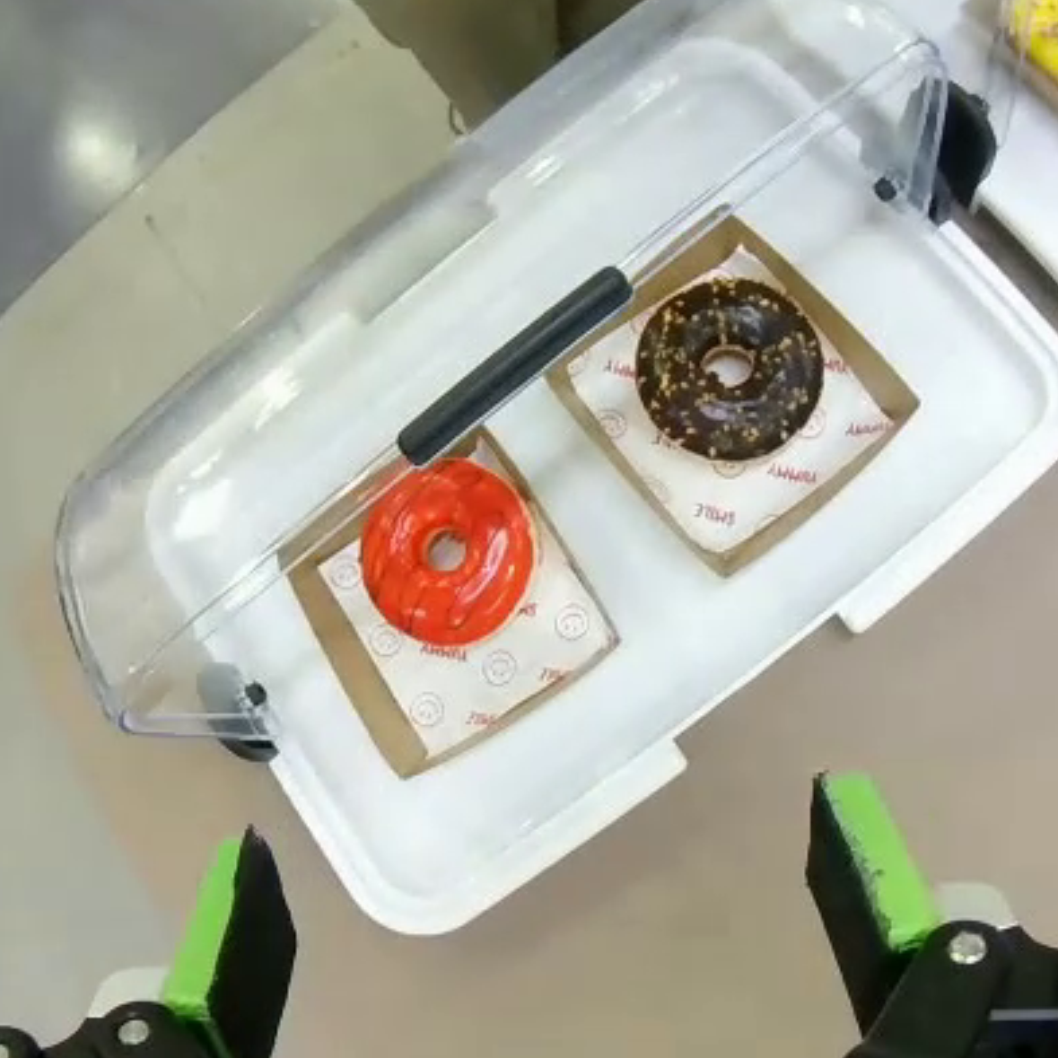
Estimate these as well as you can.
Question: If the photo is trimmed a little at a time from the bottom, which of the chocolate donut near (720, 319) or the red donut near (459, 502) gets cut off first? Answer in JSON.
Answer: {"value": "the red donut"}

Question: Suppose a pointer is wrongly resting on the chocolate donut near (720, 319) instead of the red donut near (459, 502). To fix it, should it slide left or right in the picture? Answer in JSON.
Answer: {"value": "left"}

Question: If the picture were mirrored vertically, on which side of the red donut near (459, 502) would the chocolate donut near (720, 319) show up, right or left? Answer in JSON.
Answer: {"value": "right"}

